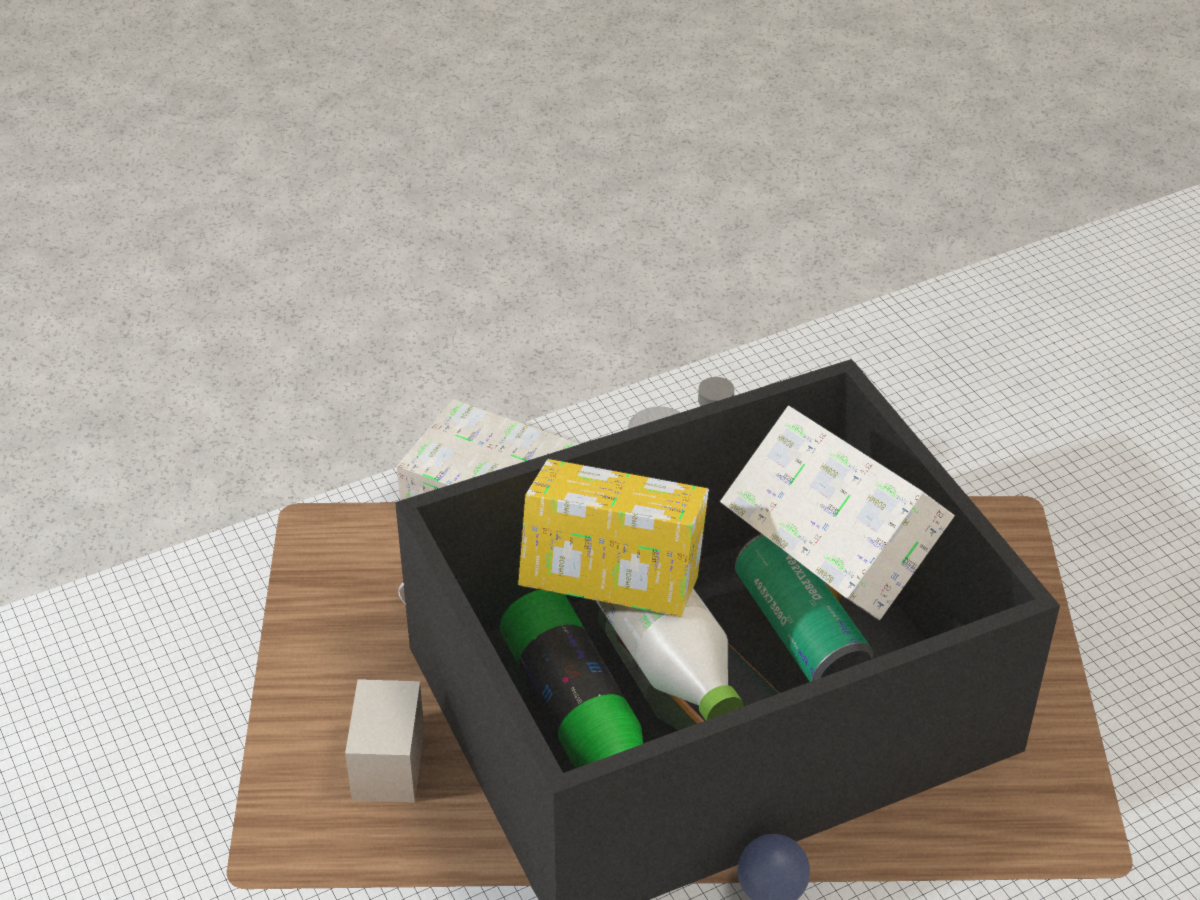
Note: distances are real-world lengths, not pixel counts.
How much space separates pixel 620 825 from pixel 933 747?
0.265m

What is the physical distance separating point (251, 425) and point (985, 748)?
153.5 cm

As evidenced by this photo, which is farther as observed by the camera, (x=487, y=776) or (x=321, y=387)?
(x=321, y=387)

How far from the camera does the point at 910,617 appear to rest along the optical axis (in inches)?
64.10

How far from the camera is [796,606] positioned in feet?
4.935

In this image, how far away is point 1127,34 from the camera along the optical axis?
11.655 feet

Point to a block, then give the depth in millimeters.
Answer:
[385,741], 1470 millimeters

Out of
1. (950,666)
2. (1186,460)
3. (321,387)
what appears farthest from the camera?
(321,387)

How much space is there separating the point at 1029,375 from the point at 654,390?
0.356m

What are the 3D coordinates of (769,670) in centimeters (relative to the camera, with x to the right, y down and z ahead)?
(13.7, 17.9, 159.2)

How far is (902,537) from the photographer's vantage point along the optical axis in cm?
139.9

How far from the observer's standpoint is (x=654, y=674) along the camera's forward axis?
1.457m

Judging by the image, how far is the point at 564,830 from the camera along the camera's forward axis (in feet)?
4.368

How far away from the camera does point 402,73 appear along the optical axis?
3.458 metres

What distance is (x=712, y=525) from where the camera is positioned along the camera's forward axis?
1659mm

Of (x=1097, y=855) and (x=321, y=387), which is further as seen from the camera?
(x=321, y=387)

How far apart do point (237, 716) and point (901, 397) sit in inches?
26.98

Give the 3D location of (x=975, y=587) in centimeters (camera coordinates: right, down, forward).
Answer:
(28.8, 10.5, 150.5)
